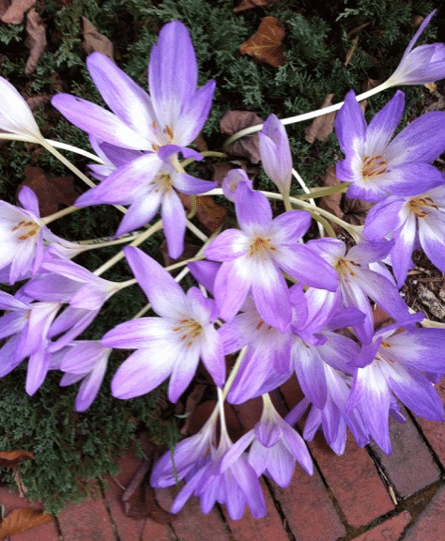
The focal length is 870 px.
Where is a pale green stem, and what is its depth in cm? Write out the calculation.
Location: (305, 115)
Opposite edges: (224, 143), (390, 86)
Size in pixels = sqrt((390 - 224)^2 + (143 - 86)^2) = 176 px
Actual size ≈ 18.1 cm
Depth = focal length * actual size / size in pixels = 870 * 18.1 / 176 = 89.5 cm
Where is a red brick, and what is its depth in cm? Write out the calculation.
Location: (352, 481)
Opposite edges: (318, 432), (377, 516)
Size in pixels = sqrt((377 - 318)^2 + (516 - 432)^2) = 103 px
Actual size ≈ 13.0 cm
Depth = focal length * actual size / size in pixels = 870 * 13.0 / 103 = 109.8 cm
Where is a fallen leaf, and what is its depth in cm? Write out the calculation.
Location: (35, 39)
Opposite edges: (30, 74), (35, 9)
Size in pixels = sqrt((35 - 30)^2 + (74 - 9)^2) = 65 px
Actual size ≈ 7.7 cm
Depth = focal length * actual size / size in pixels = 870 * 7.7 / 65 = 103.1 cm
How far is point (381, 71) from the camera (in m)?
1.085
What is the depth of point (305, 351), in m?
0.797
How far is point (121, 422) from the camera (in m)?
1.055
